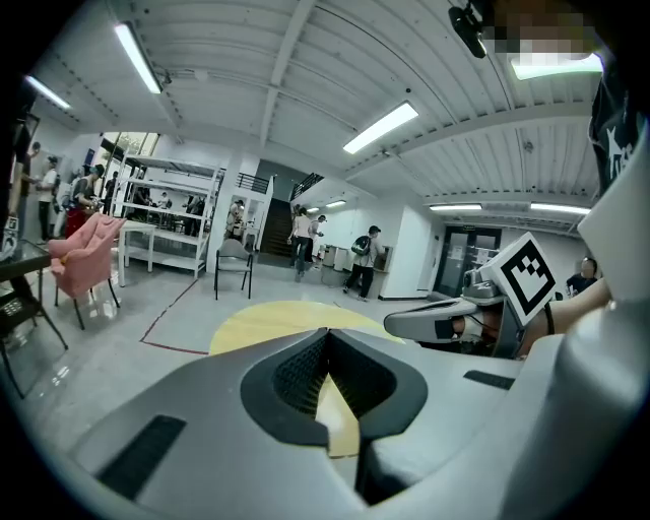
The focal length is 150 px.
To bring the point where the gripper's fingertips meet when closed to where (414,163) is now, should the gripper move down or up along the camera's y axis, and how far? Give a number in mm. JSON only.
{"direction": "up", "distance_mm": 1914}

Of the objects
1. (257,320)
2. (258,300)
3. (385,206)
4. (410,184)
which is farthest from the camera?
(385,206)

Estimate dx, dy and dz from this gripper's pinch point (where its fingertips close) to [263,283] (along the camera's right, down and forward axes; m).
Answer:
(-1.271, 0.480, 2.825)

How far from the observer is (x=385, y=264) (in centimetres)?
368.6

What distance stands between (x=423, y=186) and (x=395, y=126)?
246.2 centimetres

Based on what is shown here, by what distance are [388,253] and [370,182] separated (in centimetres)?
200.4

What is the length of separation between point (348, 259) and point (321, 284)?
1429 mm

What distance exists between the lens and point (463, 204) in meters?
2.571

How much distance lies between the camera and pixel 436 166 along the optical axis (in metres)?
2.328

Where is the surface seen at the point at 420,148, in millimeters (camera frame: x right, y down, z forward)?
(1458, -1680, 1850)

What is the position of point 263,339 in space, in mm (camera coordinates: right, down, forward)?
(-173, 227, 376)

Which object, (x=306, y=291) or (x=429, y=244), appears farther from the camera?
(x=429, y=244)

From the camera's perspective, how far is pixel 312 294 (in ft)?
10.121

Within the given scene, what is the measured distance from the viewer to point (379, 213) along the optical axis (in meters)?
4.170

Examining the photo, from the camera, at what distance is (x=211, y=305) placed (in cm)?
162.7

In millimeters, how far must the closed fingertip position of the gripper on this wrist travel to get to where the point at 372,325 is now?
567

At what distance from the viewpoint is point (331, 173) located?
354.7 cm

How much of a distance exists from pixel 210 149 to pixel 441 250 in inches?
381.51

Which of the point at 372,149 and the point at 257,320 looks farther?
the point at 372,149

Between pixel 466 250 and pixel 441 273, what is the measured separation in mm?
1181

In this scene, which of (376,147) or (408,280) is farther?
(408,280)

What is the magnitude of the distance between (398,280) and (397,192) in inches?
93.56

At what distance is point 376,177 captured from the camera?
139.03 inches

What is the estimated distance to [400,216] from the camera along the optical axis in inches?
141.52

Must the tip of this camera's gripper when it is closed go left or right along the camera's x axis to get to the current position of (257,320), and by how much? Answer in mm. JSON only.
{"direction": "left", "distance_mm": 236}

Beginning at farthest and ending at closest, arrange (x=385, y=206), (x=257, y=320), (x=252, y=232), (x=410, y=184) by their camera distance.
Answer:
1. (x=252, y=232)
2. (x=385, y=206)
3. (x=410, y=184)
4. (x=257, y=320)

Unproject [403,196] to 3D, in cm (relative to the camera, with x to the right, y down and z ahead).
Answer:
(198.8, -157.0, 355.2)
